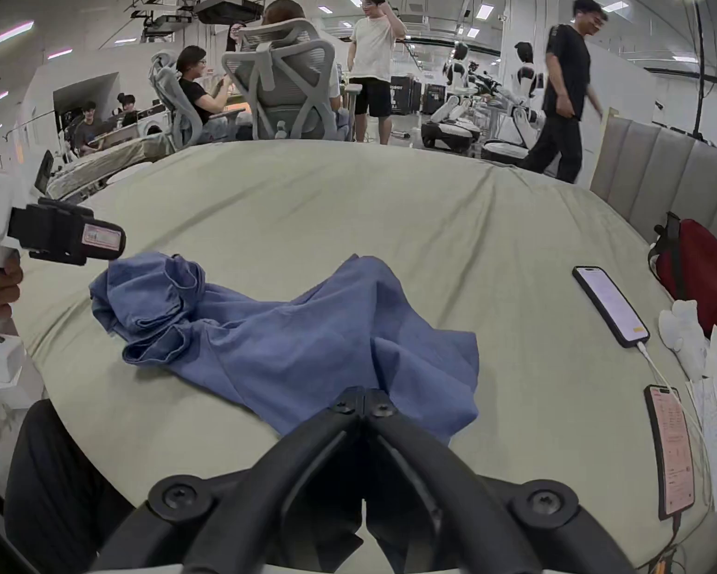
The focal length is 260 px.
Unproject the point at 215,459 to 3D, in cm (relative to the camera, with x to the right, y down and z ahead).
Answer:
(-10.5, 12.7, 14.9)

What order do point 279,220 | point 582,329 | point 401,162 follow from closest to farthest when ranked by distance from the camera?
1. point 582,329
2. point 279,220
3. point 401,162

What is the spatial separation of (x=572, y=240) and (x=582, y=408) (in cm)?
38.1

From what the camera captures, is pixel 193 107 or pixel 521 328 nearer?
pixel 521 328

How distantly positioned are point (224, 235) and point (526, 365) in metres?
0.44

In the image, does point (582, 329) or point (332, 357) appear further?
point (582, 329)

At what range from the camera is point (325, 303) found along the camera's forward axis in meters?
0.17

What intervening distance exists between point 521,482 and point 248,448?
20.4cm

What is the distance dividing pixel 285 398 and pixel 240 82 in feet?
4.37

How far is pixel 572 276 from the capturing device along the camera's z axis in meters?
0.32

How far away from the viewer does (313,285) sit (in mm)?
299

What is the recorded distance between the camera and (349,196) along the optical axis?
49.7cm

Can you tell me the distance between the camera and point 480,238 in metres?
0.39

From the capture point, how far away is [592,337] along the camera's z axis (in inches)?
9.24

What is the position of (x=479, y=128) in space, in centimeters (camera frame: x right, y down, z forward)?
(173.0, -226.9, 308.2)

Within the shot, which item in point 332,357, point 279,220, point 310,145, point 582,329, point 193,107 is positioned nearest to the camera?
point 332,357

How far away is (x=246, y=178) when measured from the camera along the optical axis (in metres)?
0.59

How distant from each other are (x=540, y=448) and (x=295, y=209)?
18.76 inches

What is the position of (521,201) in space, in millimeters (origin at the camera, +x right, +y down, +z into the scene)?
(394, -205, 538)

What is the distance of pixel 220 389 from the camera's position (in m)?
0.18

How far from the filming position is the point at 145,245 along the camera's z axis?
1.190 ft

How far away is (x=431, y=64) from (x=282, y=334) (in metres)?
8.03
